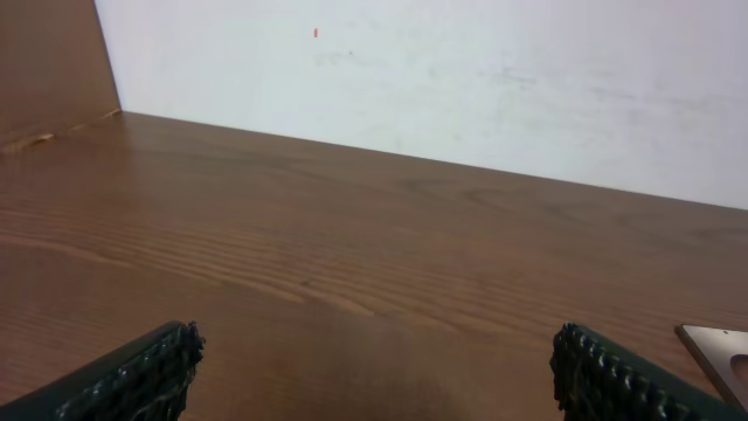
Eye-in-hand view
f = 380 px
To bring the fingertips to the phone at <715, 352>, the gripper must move 286 millimeters right, 175 millimeters down and 162 millimeters forward.
